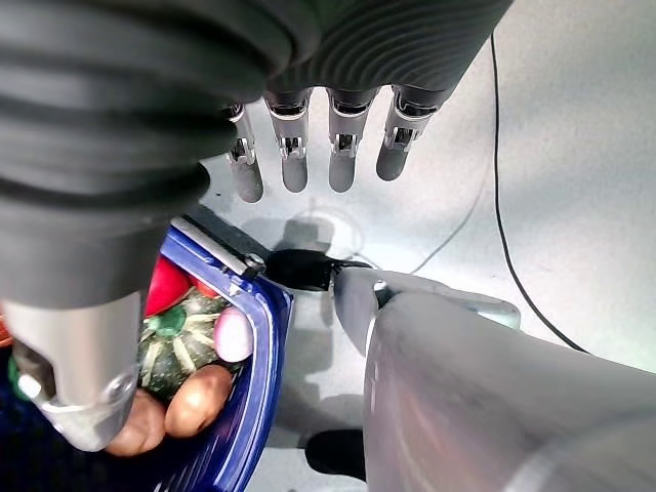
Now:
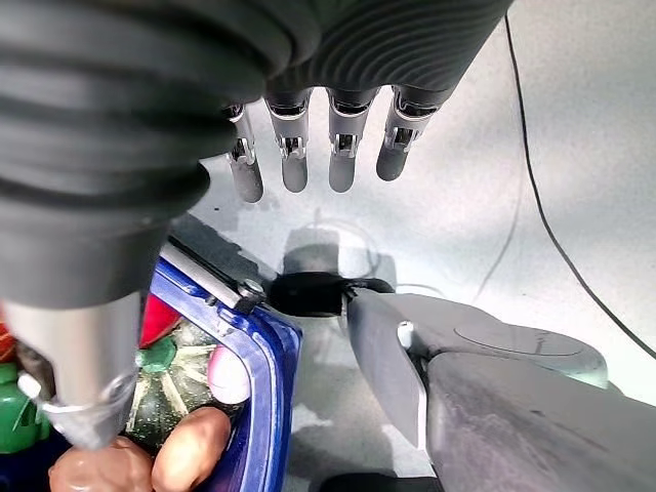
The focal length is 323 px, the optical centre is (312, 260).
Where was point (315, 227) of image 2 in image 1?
[310, 213]
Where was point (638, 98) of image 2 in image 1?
[609, 98]
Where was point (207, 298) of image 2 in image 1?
[221, 267]
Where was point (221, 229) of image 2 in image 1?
[223, 213]
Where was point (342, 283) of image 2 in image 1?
[332, 262]
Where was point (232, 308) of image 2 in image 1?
[240, 274]
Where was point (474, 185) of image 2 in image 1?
[453, 176]
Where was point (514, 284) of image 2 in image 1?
[485, 267]
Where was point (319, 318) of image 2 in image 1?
[310, 291]
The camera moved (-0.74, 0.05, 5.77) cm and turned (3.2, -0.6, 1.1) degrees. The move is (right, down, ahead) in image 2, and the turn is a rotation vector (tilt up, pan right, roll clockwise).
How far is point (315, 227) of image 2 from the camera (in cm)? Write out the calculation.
Match in image 1: (310, 213)
Lens distortion: small
Without the rotation = (310, 213) rotated by (-3.2, 0.6, -1.1) degrees = (313, 231)
Disparity in y = 231 − 227 = 4 px, too small to triangulate
Depth by eye ≈ 54.5 cm
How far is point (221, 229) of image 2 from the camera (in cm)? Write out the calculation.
Match in image 1: (223, 213)
Lens distortion: small
Without the rotation = (223, 213) rotated by (-3.2, 0.6, -1.1) degrees = (226, 233)
Disparity in x = 226 − 221 = 5 px, too small to triangulate
Depth by eye ≈ 53.4 cm
